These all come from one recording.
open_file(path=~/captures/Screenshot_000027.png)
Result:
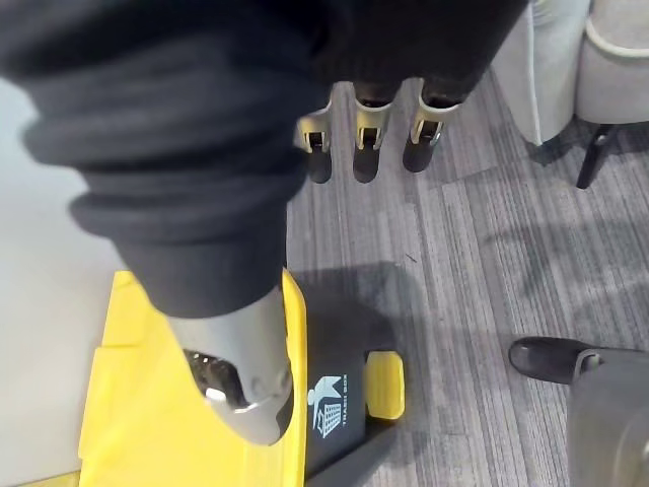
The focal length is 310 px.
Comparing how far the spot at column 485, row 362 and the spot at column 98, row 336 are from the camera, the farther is the spot at column 485, row 362.
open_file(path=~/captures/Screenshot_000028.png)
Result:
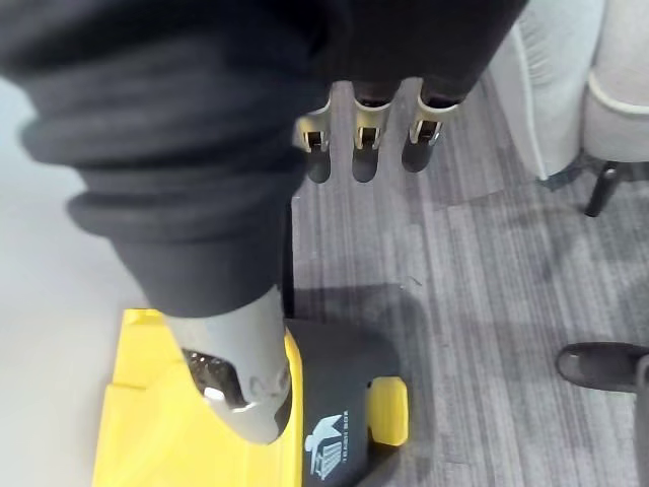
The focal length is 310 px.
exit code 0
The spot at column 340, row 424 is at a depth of 42.4 cm.
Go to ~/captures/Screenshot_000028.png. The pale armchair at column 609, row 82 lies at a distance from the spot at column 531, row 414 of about 49.8 cm.
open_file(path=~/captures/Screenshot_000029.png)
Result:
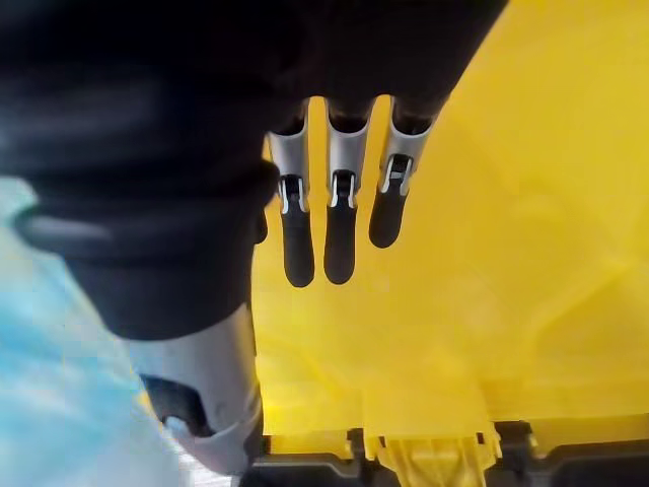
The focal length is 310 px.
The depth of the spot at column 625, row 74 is 13.1 cm.
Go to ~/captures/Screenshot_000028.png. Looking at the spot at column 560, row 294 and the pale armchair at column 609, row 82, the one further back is the spot at column 560, row 294.
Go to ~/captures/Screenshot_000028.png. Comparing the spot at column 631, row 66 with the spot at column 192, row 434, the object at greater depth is the spot at column 192, row 434.
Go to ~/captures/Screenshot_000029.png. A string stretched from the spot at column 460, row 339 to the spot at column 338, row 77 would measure 22.2 cm.
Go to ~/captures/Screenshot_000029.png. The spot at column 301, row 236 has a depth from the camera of 13.6 cm.
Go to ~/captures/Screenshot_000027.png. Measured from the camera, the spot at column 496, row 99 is 65.5 cm away.
